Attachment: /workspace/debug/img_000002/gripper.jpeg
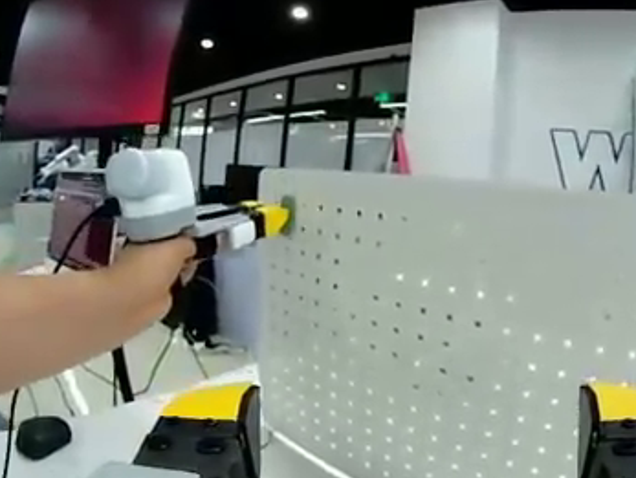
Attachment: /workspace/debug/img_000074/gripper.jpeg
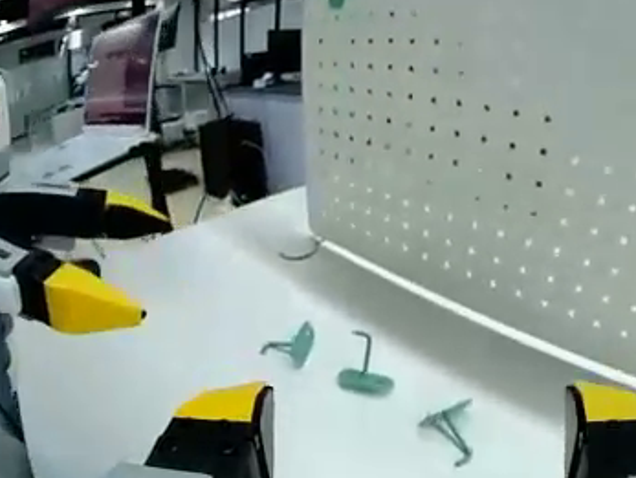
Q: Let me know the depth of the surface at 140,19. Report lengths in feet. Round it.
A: 2
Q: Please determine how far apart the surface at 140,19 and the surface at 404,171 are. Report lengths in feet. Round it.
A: 2
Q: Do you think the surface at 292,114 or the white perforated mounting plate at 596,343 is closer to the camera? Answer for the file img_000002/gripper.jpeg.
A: white perforated mounting plate at 596,343
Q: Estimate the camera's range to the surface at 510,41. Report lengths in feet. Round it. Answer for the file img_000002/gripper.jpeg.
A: 8
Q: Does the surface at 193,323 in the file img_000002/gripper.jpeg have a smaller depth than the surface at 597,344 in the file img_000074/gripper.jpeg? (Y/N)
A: N
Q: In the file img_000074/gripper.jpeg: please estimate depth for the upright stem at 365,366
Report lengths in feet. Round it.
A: 1
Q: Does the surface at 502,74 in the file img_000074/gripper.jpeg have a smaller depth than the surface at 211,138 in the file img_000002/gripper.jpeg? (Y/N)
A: Y
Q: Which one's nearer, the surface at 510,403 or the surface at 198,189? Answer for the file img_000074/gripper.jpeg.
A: surface at 510,403
